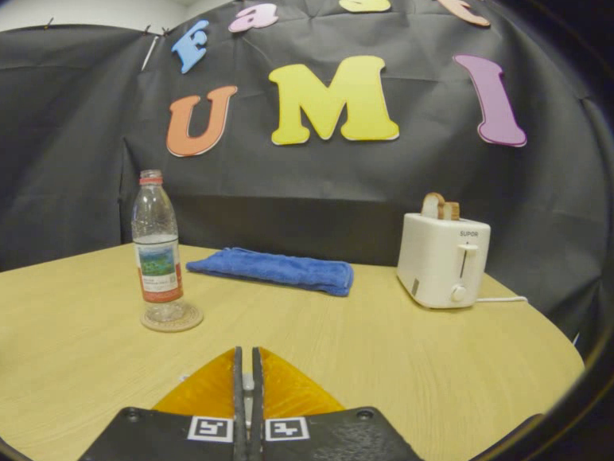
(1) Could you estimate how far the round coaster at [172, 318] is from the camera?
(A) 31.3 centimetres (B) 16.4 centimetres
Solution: (A) 31.3 centimetres
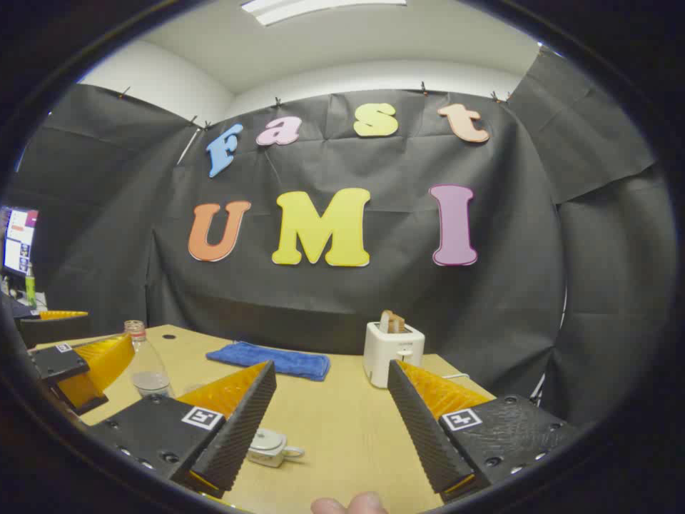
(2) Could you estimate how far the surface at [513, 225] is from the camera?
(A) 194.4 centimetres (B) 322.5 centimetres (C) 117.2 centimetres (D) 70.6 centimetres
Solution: (D) 70.6 centimetres
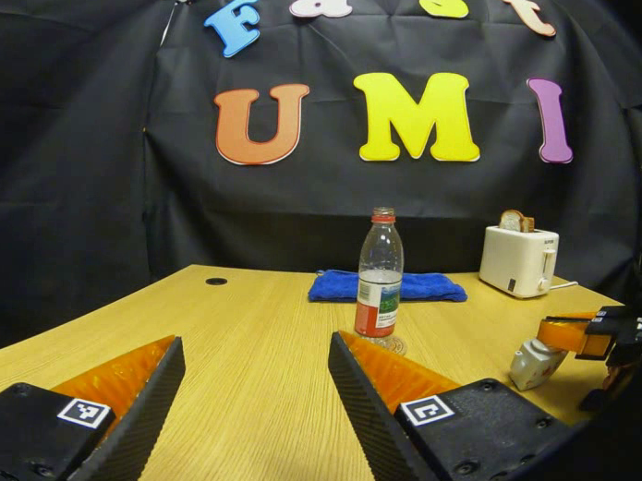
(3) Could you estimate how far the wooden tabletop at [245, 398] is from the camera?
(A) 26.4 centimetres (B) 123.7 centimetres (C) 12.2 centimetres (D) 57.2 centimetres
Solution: (A) 26.4 centimetres
